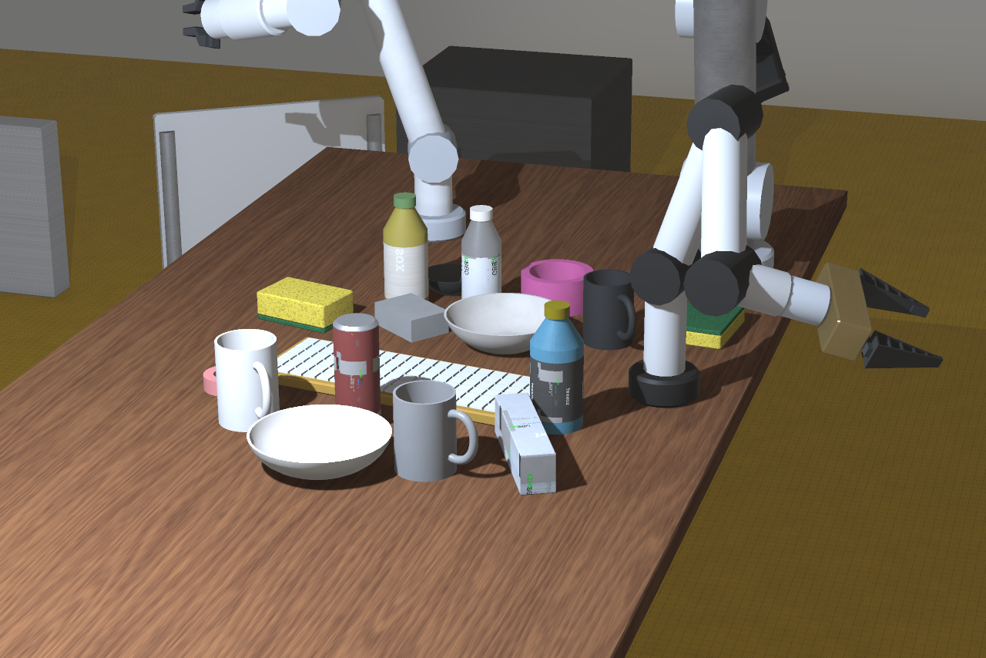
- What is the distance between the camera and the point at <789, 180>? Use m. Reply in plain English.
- Roughly 6.32 m from the viewpoint.
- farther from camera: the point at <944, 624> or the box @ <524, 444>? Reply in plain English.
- The point at <944, 624> is further away.
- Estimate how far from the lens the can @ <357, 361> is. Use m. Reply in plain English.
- 2.48 m.
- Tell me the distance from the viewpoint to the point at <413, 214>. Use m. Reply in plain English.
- 2.86 m or so.
